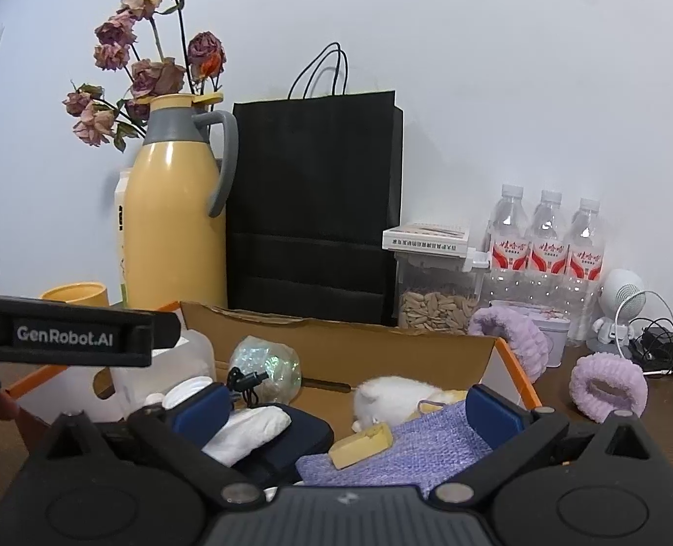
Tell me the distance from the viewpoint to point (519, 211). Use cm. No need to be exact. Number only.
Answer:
48
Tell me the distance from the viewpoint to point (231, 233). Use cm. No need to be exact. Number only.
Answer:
53
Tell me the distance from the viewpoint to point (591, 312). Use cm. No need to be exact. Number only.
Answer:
45
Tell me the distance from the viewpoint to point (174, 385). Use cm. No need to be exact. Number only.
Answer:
25
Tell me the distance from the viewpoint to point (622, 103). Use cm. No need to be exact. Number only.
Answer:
41
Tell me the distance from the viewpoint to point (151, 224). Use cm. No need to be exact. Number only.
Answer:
38
